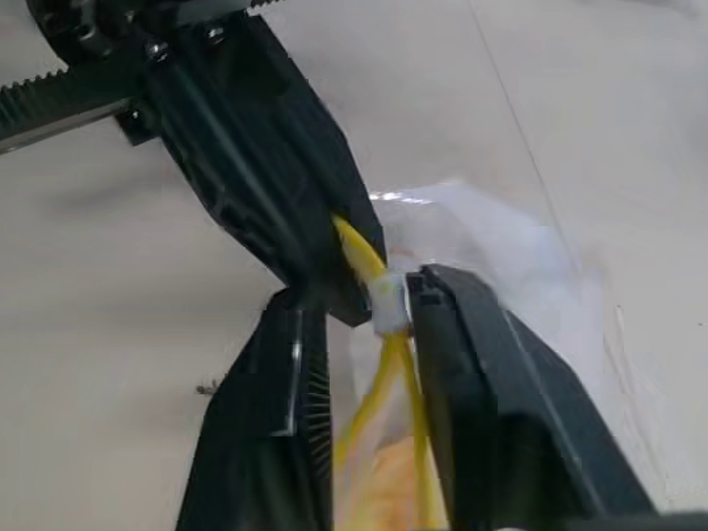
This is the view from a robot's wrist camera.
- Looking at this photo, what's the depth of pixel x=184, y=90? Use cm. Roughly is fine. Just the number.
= 10
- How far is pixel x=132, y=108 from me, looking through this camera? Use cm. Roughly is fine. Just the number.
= 11
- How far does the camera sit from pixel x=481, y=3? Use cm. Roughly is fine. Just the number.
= 33
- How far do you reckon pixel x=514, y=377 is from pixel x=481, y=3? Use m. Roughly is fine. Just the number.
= 0.33
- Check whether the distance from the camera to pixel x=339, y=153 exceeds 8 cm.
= Yes
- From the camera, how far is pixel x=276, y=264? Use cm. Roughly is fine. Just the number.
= 10
